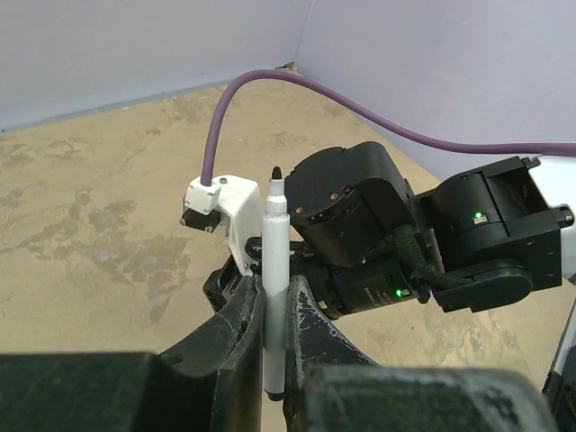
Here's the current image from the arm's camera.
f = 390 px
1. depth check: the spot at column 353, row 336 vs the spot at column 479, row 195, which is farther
spot at column 353, row 336
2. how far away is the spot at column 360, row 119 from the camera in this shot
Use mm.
814
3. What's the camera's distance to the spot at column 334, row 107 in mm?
812
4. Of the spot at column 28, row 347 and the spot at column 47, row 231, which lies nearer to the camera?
spot at column 28, row 347
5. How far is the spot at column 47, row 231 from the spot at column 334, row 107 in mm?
579
